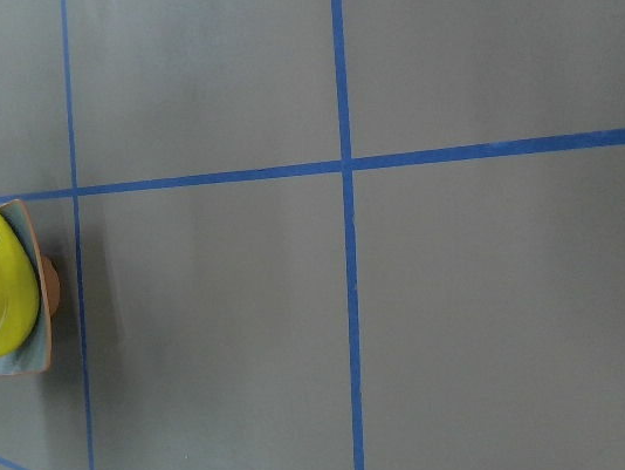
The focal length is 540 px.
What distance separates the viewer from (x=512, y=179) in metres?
0.381

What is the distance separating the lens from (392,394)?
0.448 meters

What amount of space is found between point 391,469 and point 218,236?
0.881ft

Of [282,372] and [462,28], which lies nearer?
[462,28]

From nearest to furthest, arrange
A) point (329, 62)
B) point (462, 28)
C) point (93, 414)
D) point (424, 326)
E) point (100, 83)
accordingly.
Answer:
point (462, 28) < point (424, 326) < point (329, 62) < point (100, 83) < point (93, 414)

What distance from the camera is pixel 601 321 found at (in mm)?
356

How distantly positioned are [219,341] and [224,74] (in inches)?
10.58

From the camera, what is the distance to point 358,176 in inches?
17.73

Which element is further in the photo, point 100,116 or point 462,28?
point 100,116

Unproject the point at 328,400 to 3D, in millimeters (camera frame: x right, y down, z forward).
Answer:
(14, 147, 485)

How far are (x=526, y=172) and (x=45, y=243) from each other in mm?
623

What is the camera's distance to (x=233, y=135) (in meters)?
0.526

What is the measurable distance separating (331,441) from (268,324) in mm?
119

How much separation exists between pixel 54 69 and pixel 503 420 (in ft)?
2.154

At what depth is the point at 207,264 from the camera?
55.8 cm

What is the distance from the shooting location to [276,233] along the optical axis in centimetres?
50.4

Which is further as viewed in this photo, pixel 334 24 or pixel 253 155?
pixel 253 155

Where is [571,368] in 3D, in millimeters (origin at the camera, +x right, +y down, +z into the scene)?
(176, 91, 369)

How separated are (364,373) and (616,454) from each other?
18.9 cm

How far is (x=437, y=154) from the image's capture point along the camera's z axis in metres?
0.411

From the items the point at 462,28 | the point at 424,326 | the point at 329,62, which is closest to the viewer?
the point at 462,28

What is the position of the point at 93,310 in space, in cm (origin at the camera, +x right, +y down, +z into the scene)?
(-27.5, 9.4, 67.9)

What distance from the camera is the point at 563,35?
35.5 centimetres
